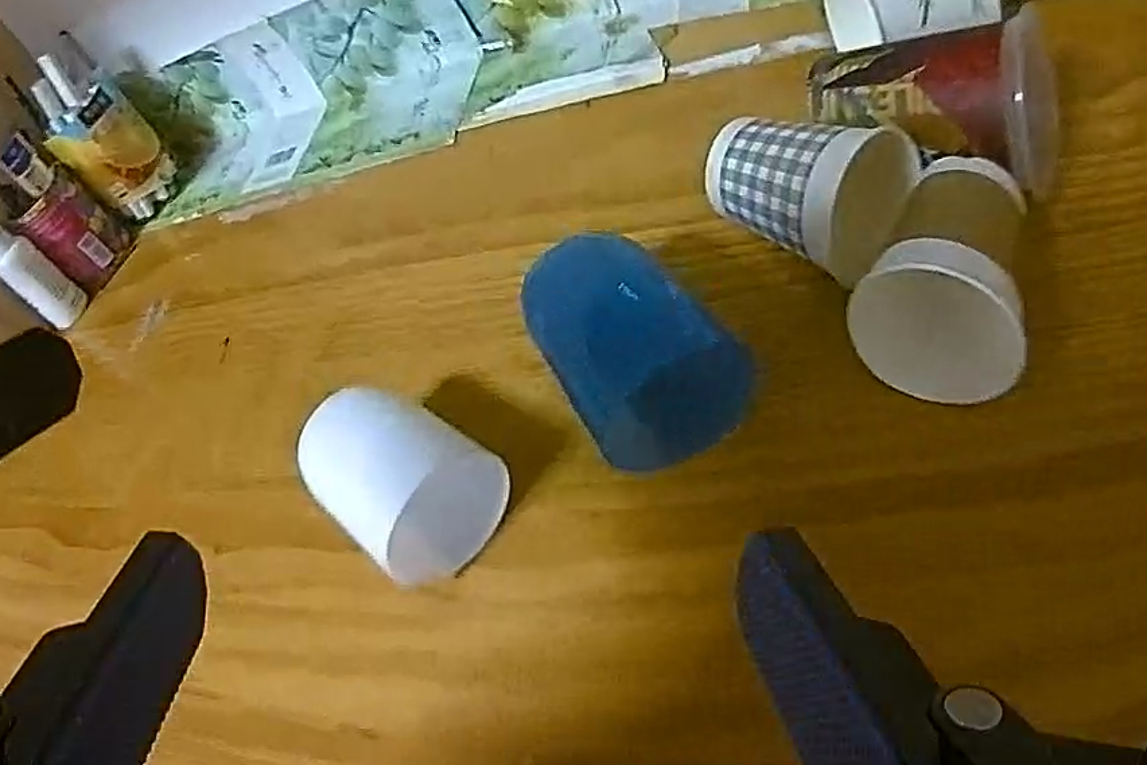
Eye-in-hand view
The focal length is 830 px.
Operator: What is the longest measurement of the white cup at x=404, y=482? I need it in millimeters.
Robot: ~101 mm
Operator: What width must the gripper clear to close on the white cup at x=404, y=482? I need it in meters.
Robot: ~0.065 m
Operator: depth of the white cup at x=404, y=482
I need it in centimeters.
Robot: ~32.8 cm
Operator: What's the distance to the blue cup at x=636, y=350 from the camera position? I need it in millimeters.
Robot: ~309 mm
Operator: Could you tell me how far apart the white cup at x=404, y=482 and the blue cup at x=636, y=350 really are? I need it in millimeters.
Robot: ~106 mm
